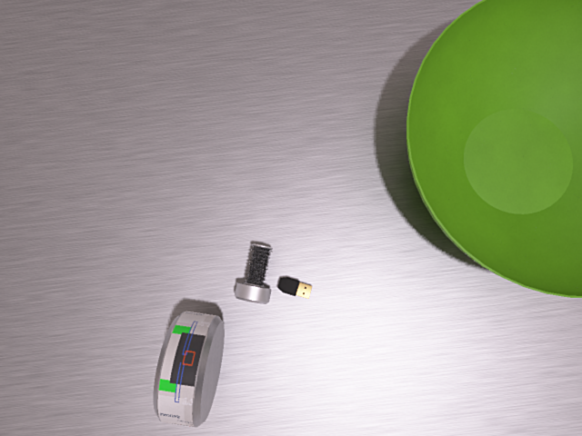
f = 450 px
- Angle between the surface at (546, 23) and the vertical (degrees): 35
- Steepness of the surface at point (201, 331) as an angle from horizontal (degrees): 50
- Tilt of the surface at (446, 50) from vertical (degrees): 29
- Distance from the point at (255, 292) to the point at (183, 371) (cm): 9.0
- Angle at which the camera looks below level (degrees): 82
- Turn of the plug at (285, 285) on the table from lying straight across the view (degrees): 17
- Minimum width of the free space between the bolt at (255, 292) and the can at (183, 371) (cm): 2.2
